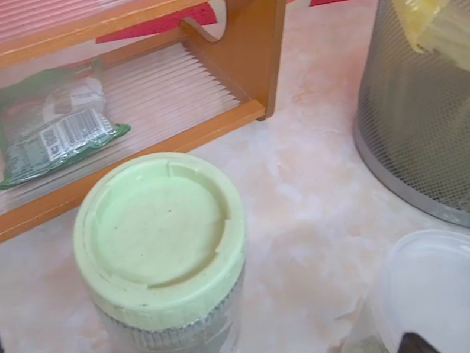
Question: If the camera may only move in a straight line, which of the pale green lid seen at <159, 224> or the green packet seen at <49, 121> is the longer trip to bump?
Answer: The green packet

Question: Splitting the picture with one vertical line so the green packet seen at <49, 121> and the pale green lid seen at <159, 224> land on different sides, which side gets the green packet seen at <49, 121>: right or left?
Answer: Left

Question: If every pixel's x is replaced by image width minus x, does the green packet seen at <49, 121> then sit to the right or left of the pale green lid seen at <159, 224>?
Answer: Right

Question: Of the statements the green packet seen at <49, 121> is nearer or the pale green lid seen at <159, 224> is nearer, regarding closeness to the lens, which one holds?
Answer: The pale green lid is nearer

